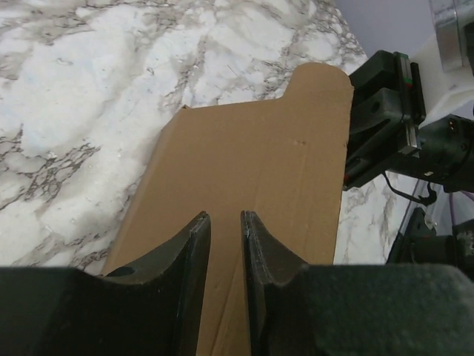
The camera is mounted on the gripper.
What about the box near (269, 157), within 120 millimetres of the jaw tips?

Yes

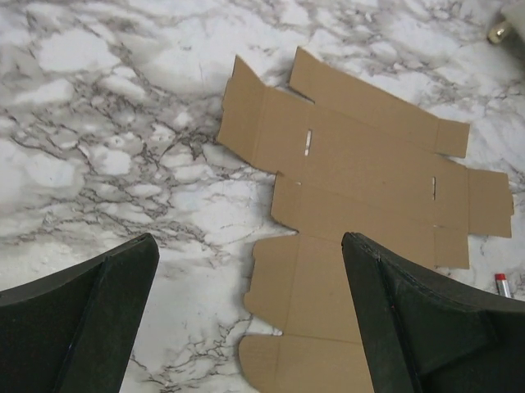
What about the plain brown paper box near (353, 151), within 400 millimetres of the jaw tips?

Yes

